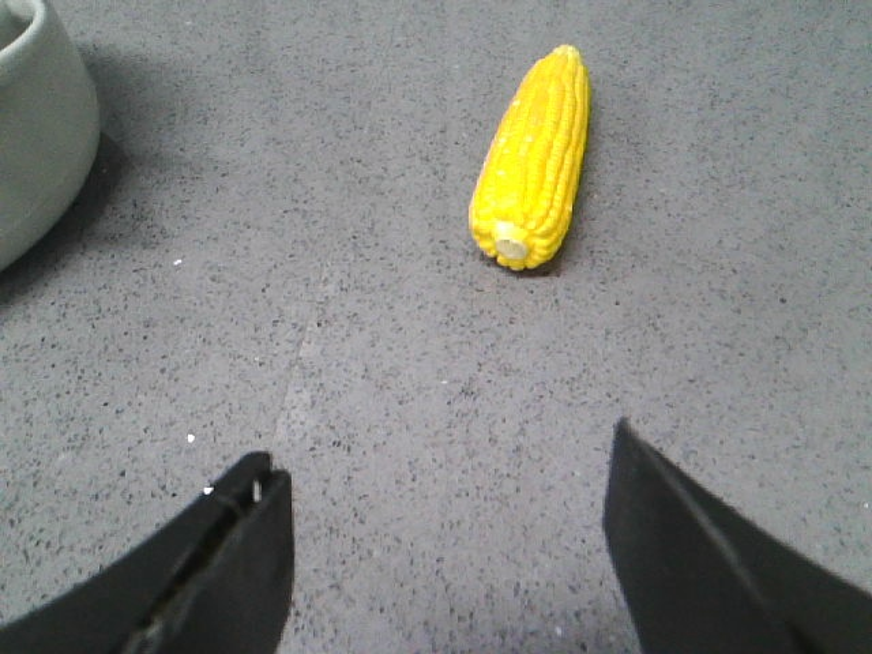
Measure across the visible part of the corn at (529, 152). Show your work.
Physical size ~ 4.8 cm
Endpoints: (493, 141), (579, 169)
Apparent size = sqrt((579 - 493)**2 + (169 - 141)**2) = 90 px
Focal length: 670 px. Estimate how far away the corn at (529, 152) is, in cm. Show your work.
Depth = focal length * physical size / apparent size = 670 * 4.8 / 90 = 35.7 cm
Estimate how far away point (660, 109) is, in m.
0.439
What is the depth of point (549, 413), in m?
0.307
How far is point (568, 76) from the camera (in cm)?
39.6
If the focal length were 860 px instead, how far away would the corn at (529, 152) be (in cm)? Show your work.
Depth = focal length * physical size / apparent size = 860 * 4.8 / 90 = 45.9 cm
